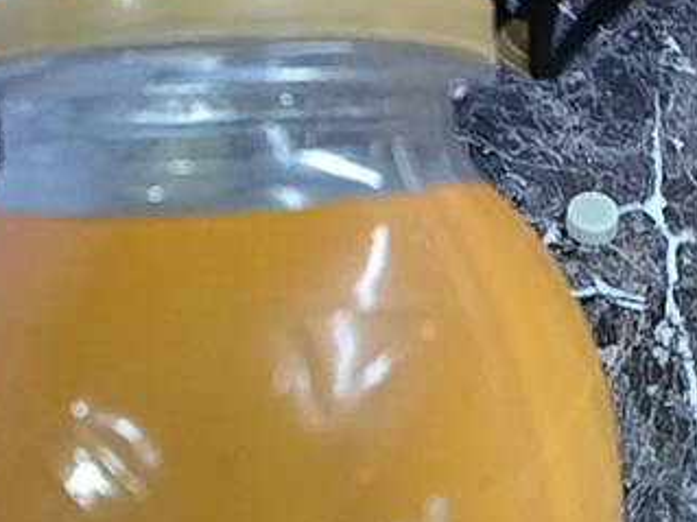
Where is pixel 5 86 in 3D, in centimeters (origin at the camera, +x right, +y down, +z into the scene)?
(-2.8, -1.5, 5.7)

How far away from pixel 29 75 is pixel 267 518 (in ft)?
0.13

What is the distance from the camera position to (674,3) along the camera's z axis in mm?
527

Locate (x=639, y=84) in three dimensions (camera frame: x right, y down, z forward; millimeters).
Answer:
(199, -117, 476)

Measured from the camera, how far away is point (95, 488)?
0.156ft

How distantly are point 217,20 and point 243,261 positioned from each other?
1.8cm

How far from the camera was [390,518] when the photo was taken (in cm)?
5.1

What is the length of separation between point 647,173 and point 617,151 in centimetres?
2.6

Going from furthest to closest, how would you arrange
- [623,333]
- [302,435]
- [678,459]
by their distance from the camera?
1. [623,333]
2. [678,459]
3. [302,435]

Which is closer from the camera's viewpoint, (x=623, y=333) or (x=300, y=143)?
(x=300, y=143)

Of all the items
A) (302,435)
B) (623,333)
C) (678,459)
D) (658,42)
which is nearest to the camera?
(302,435)

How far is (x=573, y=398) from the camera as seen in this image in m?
0.06

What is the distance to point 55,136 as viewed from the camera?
0.06m

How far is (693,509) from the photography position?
0.30m

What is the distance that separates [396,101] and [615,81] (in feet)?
1.54

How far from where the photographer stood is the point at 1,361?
0.167ft

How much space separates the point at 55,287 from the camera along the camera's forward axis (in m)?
0.05

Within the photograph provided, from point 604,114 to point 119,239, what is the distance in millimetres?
459

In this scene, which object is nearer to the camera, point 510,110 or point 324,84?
point 324,84

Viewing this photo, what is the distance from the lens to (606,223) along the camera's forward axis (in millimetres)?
398

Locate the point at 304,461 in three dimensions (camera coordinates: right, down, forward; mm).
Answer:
(-3, 14, 49)

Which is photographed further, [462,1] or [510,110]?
[510,110]
